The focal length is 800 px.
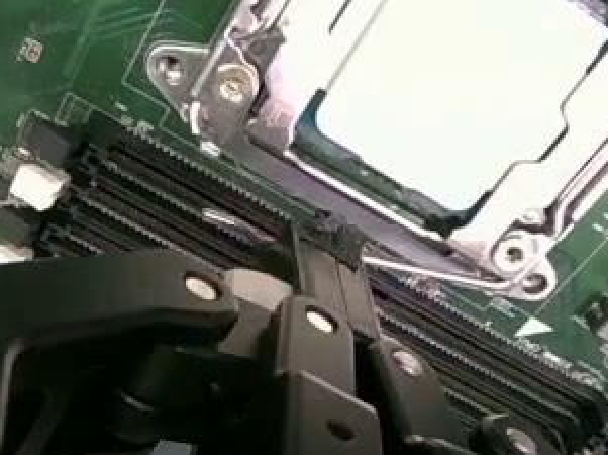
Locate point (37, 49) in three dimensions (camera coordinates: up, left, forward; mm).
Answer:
(35, 53, 161)

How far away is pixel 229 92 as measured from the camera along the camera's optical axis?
0.159 metres

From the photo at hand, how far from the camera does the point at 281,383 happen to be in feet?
0.315

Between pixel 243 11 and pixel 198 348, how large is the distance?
0.240 ft

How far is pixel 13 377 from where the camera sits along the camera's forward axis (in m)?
0.081

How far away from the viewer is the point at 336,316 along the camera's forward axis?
0.123 m

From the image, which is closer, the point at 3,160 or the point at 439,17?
the point at 439,17

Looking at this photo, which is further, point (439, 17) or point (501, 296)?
point (501, 296)

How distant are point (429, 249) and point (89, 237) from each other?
7.5 cm

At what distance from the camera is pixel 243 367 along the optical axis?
0.109 meters

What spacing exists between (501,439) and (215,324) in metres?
0.045

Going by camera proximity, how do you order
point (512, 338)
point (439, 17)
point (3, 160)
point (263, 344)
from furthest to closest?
1. point (512, 338)
2. point (3, 160)
3. point (439, 17)
4. point (263, 344)

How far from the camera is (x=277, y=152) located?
0.541ft

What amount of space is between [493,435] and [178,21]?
0.319 ft

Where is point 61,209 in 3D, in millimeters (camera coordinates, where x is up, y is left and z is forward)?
(4, 50, 163)

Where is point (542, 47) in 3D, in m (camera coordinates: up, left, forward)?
(0.033, -0.044, 0.155)

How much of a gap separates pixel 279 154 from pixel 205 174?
0.058 feet

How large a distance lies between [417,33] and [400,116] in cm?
1.6

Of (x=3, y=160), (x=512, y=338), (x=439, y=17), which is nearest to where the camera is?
(x=439, y=17)

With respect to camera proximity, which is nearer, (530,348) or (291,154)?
(291,154)

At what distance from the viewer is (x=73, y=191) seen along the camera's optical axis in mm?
165

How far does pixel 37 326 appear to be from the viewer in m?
0.086

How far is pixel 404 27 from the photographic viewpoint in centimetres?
15.2
